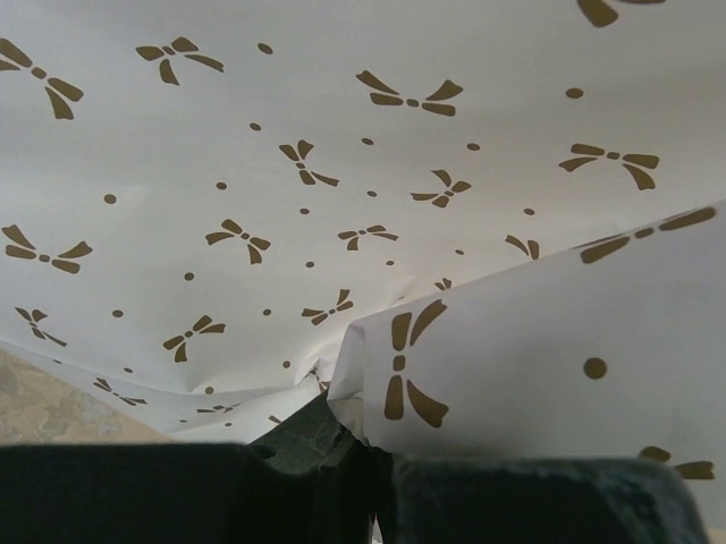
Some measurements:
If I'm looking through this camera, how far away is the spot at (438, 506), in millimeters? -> 30 millimeters
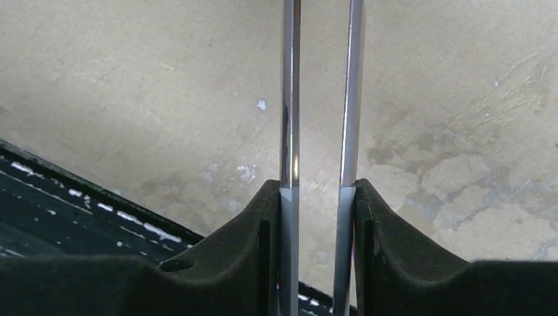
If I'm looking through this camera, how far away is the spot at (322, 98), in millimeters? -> 245 millimeters
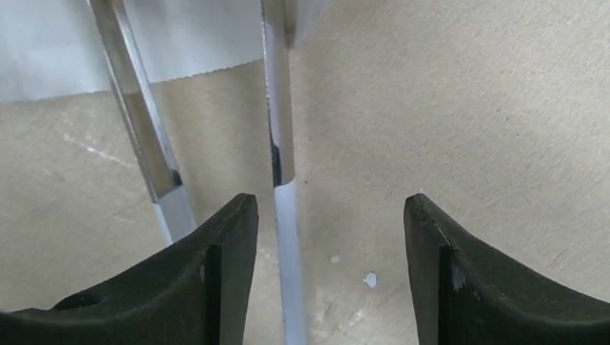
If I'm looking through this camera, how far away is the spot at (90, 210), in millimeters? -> 199 millimeters
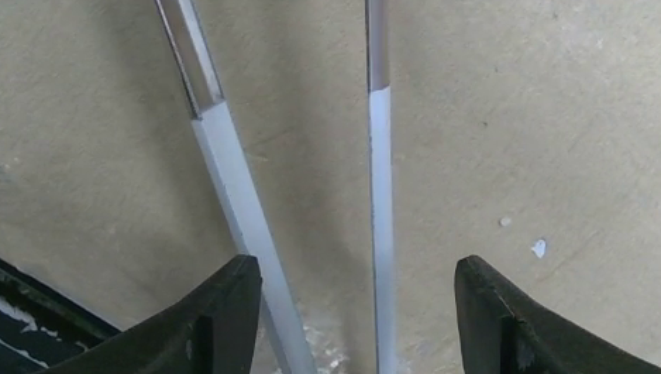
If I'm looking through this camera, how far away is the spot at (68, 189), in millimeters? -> 168 millimeters
